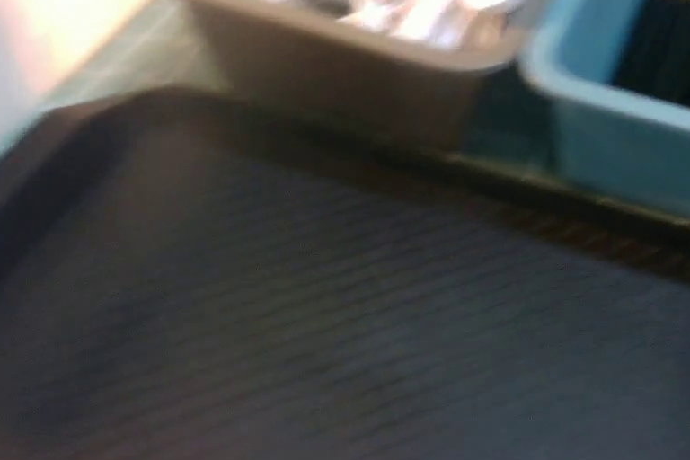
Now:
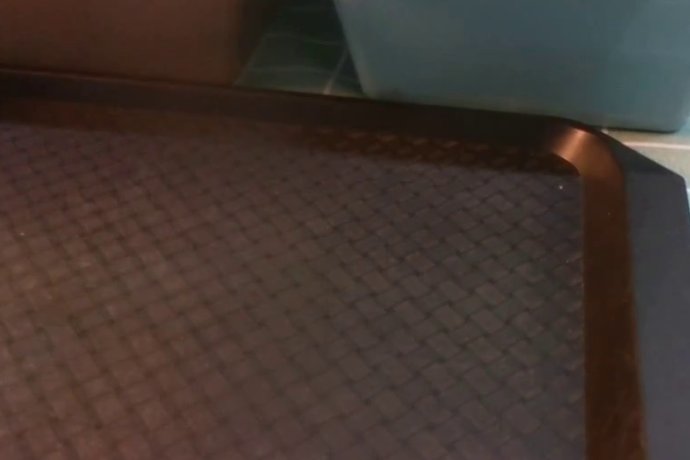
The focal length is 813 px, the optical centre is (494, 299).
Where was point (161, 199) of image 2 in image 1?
[391, 265]
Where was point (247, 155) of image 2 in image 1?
[458, 230]
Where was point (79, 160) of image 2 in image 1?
[333, 215]
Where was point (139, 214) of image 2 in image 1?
[374, 277]
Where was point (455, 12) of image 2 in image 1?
[648, 148]
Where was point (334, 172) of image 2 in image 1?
[525, 258]
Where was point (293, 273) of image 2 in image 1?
[482, 355]
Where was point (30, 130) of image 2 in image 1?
[298, 179]
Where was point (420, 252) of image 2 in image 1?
[581, 352]
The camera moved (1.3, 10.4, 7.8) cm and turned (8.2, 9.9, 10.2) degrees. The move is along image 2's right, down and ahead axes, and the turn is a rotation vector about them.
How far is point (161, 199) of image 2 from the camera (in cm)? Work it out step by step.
In image 1: (391, 265)
Lens distortion: small
Without the rotation = (391, 265) rotated by (-8.2, -9.9, -10.2) degrees = (249, 415)
Shift in y = 415 − 199 = 216 px
Pixels from centre = 415 − 299 = 116 px
Depth = (focal length × move down − pixels from centre × move ahead) ÷ shift = (813 × 10.4 − 116 × 7.8) ÷ 216 = (8455.2 − 904.8) ÷ 216 = 7550.4 ÷ 216 = 35.0 cm
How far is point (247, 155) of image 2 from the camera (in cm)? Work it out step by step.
In image 1: (458, 230)
Lens distortion: small
Without the rotation = (458, 230) rotated by (-8.2, -9.9, -10.2) degrees = (314, 366)
Shift in y = 366 − 155 = 211 px
Pixels from centre = 366 − 299 = 67 px
Depth = (focal length × move down − pixels from centre × move ahead) ÷ shift = (813 × 10.4 − 67 × 7.8) ÷ 211 = (8455.2 − 522.6) ÷ 211 = 7932.6 ÷ 211 = 37.6 cm
